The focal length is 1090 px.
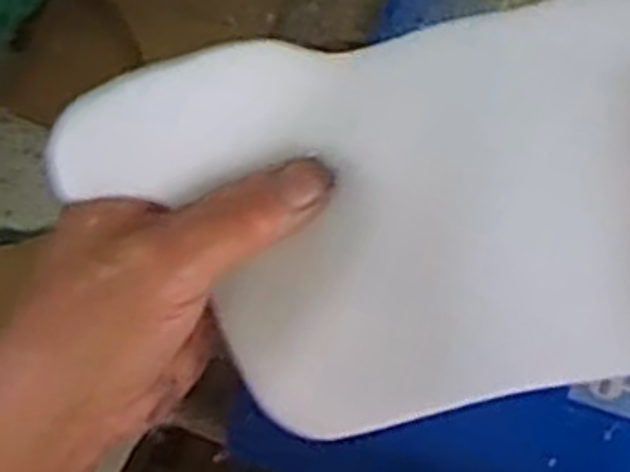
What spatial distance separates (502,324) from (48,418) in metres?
0.146

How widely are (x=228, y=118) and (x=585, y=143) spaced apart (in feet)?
0.373

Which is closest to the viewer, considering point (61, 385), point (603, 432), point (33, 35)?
point (61, 385)

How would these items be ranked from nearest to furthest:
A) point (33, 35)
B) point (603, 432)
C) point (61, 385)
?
point (61, 385), point (603, 432), point (33, 35)

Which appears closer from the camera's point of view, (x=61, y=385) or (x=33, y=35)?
(x=61, y=385)

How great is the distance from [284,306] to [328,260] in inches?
0.83

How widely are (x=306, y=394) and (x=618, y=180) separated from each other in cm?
12.2

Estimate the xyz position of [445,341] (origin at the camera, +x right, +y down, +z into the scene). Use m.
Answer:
(0.043, 0.034, 0.355)

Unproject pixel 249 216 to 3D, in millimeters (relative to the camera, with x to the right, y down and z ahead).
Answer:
(-21, -6, 348)

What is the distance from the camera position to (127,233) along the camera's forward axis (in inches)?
13.38

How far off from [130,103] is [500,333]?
13.8 cm

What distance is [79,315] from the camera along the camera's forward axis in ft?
1.104

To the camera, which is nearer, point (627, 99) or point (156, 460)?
point (627, 99)

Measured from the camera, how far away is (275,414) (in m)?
0.358

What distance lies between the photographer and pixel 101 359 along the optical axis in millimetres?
341

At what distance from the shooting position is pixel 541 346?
35.2cm

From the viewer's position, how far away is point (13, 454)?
34.6 centimetres

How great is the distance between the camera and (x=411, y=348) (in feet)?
1.167

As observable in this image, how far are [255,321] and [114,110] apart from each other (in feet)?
0.273

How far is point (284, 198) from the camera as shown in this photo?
35.4 centimetres

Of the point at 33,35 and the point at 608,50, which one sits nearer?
the point at 608,50

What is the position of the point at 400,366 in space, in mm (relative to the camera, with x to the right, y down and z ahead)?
(28, 43, 356)

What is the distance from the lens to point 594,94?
13.52 inches
